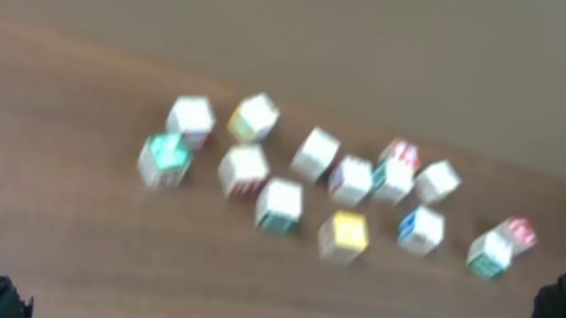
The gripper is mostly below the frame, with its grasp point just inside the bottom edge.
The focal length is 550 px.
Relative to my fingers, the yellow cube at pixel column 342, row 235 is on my right.
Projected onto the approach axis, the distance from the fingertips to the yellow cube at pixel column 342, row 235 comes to 0.31 m.
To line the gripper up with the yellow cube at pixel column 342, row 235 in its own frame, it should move 0.05 m right and 0.23 m down.
